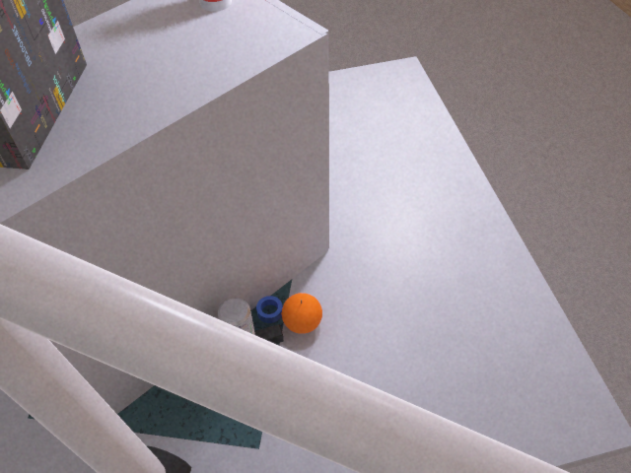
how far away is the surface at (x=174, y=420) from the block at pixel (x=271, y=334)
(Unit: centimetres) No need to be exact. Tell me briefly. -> My estimate is 22 cm.
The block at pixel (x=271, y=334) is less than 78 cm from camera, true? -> no
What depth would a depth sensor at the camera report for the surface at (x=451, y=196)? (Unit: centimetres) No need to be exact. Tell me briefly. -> I'd say 135 cm.
